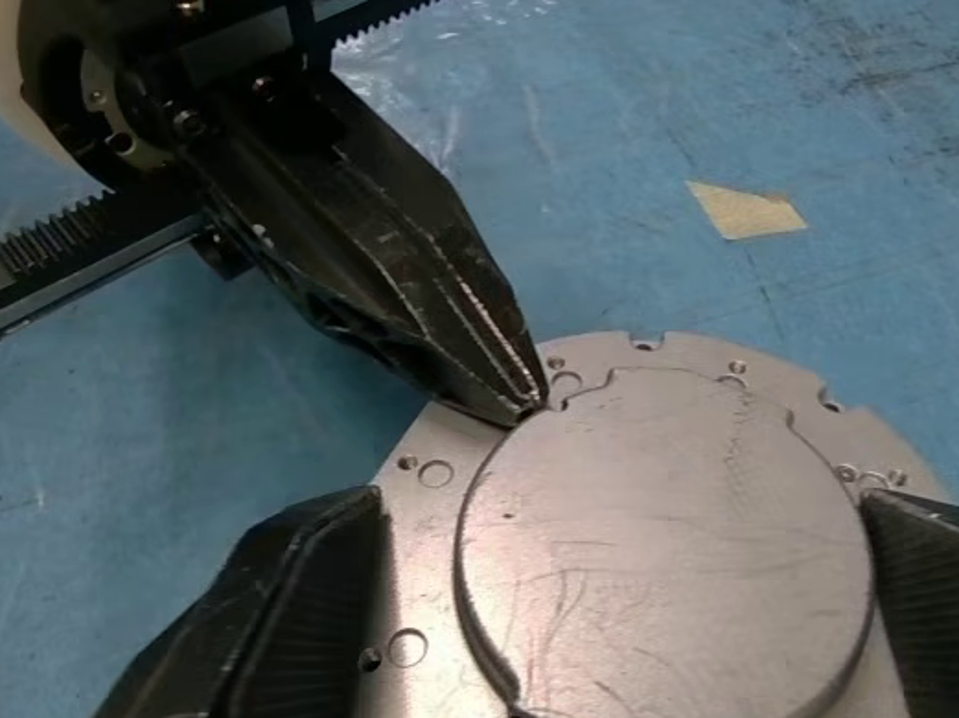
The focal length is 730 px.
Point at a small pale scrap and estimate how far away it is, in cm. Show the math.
Position in the image: (744, 216)
Edges: (703, 209), (805, 226)
Span in the image = sqrt((805 - 703)^2 + (226 - 209)^2) = 103 px
Real span: about 2.9 cm
Depth = focal length * real span / span in the image = 730 * 2.9 / 103 = 20.6 cm
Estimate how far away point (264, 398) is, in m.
0.174
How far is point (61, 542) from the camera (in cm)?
15.5
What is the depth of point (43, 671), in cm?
13.9
